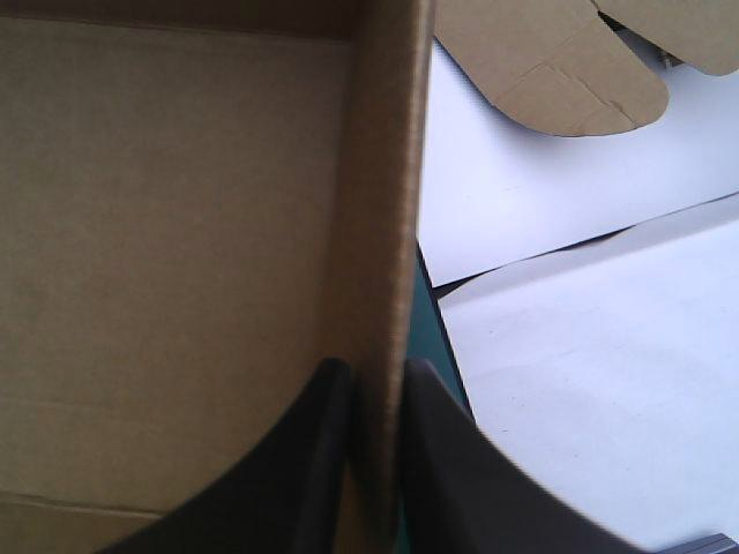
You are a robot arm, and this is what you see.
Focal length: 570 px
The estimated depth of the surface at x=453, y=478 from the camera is 3.0 inches.
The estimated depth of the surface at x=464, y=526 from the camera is 2.5 inches.
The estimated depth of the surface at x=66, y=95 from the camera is 8.1 inches.
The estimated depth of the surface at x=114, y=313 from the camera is 8.2 inches.
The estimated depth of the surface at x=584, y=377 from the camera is 12.3 inches.
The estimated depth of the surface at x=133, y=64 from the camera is 8.1 inches.
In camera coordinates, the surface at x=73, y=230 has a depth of 8.2 inches.
